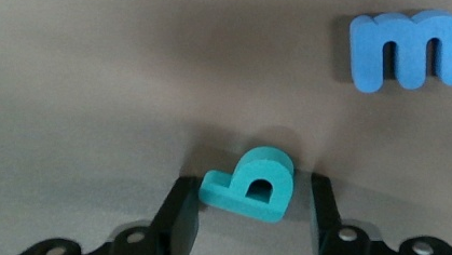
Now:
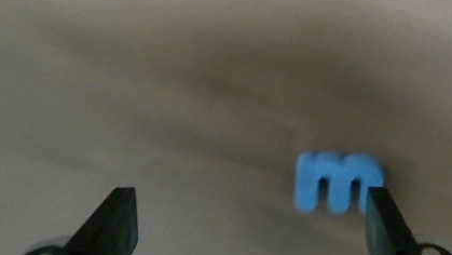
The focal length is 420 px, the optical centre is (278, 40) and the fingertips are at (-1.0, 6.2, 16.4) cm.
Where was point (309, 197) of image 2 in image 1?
[373, 72]
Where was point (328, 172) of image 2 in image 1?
[394, 35]
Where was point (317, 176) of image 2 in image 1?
[380, 43]
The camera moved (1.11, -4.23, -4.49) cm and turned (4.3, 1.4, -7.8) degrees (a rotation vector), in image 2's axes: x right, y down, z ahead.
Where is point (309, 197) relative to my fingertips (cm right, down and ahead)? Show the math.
In image 1: (373, 72)
Lens distortion: small
Corrected for the turn = (373, 72) rotated by (-4.3, -1.4, 7.8) degrees = (356, 116)
Shift in y = 116 - 197 = -81 px
Pixels from centre = 116 - 40 = 76 px
Depth = (focal length · move down - pixels from centre · move ahead) / shift = (420 · (-4.23) - 76 · (-4.49)) / (-81) = (-1776.6 - (-341.24)) / (-81) = -1435.36 / (-81) = 17.7 cm
Right of the camera = (x - centre x) · depth / focal length = (309 - 278) · 17.7 / 420 = 1.3 cm
Down from the camera = (y - centre y) · depth / focal length = (197 - 40) · 17.7 / 420 = 6.6 cm
From the fingertips = (right, down, depth) - fingertips = (1.3, 6.6, 17.7) - (-1.0, 6.2, 16.4) = (2.3, 0.4, 1.3) cm
Between the fingers? maybe
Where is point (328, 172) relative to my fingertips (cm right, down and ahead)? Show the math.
In image 1: (394, 35)
Lens distortion: small
Corrected for the turn = (394, 35) rotated by (-4.3, -1.4, 7.8) degrees = (381, 81)
Shift in y = 81 - 172 = -91 px
Pixels from centre = 81 - 40 = 41 px
Depth = (focal length · move down - pixels from centre · move ahead) / shift = (420 · (-4.23) - 41 · (-4.49)) / (-91) = (-1776.6 - (-184.09)) / (-91) = -1592.51 / (-91) = 17.5 cm
Right of the camera = (x - centre x) · depth / focal length = (328 - 278) · 17.5 / 420 = 2.1 cm
Down from the camera = (y - centre y) · depth / focal length = (172 - 40) · 17.5 / 420 = 5.5 cm
From the fingertips = (right, down, depth) - fingertips = (2.1, 5.5, 17.5) - (-1.0, 6.2, 16.4) = (3.1, -0.7, 1.1) cm
Between the fingers? maybe
